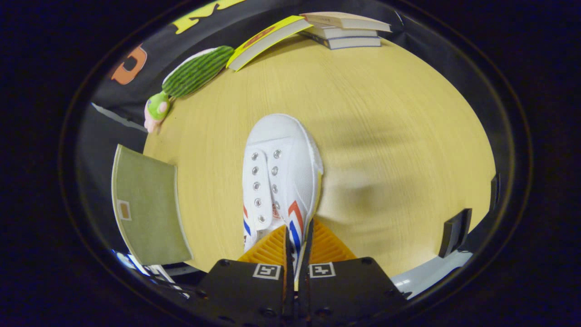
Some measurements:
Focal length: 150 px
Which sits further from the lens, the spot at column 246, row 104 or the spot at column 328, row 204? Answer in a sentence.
Depth comparison of the spot at column 328, row 204 and the spot at column 246, row 104: the farther is the spot at column 246, row 104.
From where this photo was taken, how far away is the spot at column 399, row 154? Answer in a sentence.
The z-distance from the camera to the spot at column 399, row 154 is 144 millimetres.
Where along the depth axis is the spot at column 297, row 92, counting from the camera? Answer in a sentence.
From the lens, the spot at column 297, row 92 is about 212 millimetres away.
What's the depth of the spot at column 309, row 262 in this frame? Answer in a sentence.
The z-distance from the camera to the spot at column 309, row 262 is 71 millimetres.
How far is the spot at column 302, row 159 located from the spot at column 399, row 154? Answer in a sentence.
The distance separating the spot at column 302, row 159 and the spot at column 399, row 154 is roughly 121 millimetres.
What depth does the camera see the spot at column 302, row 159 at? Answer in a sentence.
The depth of the spot at column 302, row 159 is 135 millimetres.
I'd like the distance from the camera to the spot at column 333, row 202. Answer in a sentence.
The spot at column 333, row 202 is at a depth of 158 millimetres.
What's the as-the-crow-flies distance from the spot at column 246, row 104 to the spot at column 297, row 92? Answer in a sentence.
The distance of the spot at column 246, row 104 from the spot at column 297, row 92 is about 101 millimetres.
